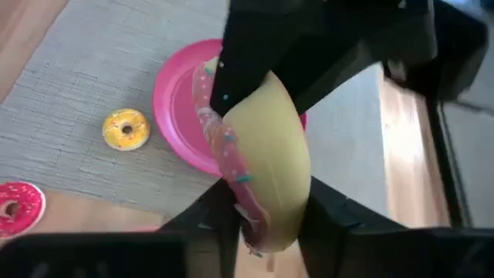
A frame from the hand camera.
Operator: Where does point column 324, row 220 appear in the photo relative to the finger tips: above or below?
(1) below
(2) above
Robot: 1
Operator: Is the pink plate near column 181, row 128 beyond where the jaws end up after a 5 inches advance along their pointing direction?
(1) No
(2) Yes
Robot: 2
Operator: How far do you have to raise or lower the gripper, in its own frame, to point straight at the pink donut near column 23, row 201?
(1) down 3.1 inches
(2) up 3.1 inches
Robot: 1
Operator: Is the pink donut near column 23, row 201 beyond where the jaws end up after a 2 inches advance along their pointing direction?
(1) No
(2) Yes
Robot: 2
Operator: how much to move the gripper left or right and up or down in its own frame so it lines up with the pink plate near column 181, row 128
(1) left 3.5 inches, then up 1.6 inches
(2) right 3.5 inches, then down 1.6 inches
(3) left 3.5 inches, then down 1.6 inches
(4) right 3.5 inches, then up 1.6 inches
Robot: 3
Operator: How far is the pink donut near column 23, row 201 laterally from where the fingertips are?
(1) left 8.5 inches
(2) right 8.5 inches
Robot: 1
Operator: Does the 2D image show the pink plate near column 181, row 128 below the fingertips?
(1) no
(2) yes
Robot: 1
